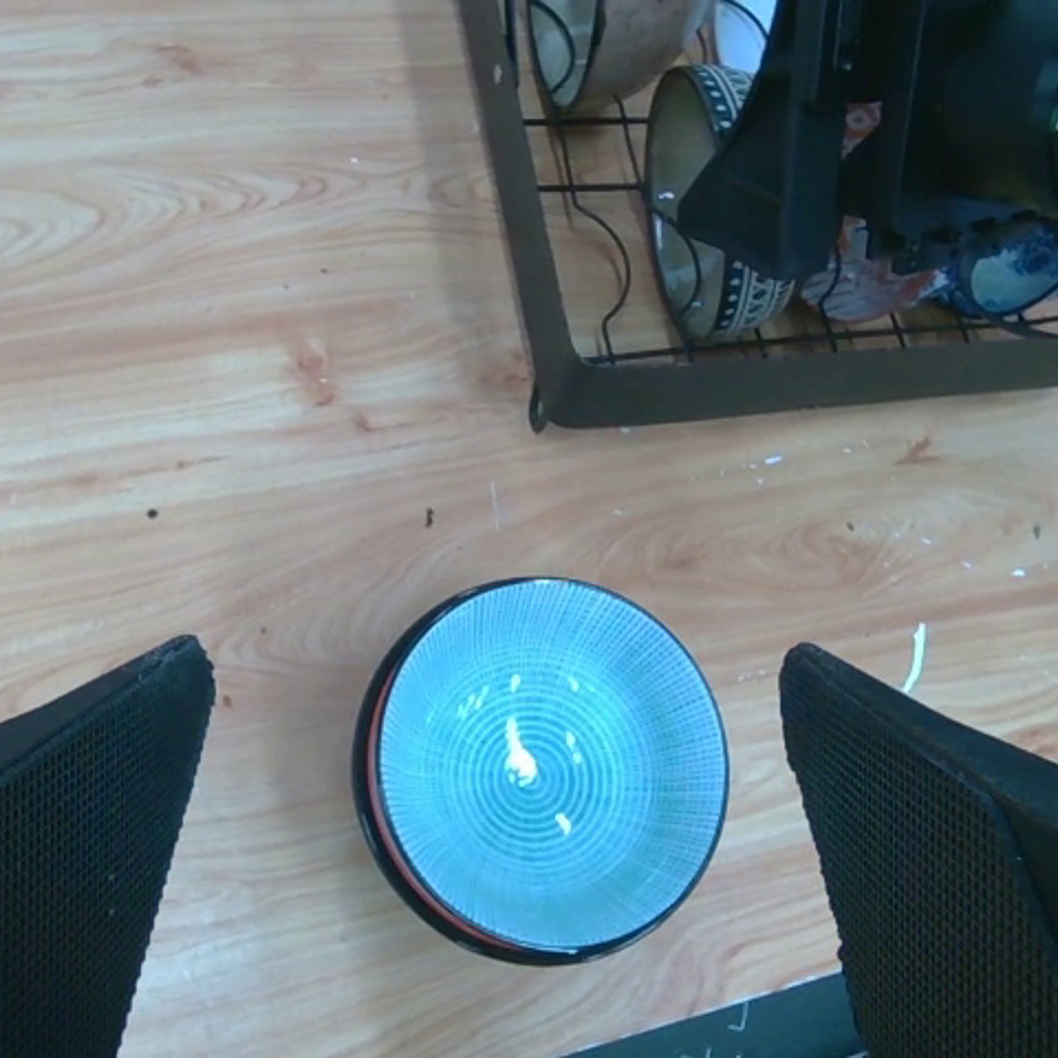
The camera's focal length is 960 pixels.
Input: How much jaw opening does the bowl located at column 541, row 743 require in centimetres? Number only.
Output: 11.7
